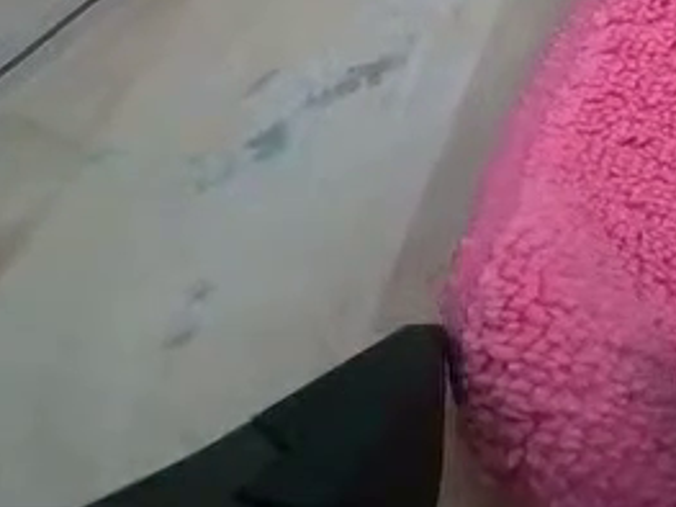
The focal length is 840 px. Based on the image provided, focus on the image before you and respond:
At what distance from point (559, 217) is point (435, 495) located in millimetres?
37

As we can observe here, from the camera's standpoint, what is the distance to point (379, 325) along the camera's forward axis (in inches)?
4.85

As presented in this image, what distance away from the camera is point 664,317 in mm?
99

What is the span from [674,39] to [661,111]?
13 millimetres

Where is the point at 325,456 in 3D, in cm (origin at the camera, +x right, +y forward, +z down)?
(-0.1, 6.8, 1.6)

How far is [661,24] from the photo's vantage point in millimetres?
115

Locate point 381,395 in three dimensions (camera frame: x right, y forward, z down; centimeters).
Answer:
(0.4, 8.1, 1.3)

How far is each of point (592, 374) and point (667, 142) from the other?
0.035 m

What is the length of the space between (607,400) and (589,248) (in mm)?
19

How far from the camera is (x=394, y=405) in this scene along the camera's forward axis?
0.079 metres

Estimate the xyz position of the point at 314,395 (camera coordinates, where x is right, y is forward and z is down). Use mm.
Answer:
(-2, 82, 13)

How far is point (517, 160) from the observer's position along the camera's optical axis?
0.352ft

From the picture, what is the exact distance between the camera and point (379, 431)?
7.3cm

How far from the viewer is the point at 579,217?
0.338ft

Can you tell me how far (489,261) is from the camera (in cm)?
10.0

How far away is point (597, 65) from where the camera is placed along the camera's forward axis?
0.113 metres
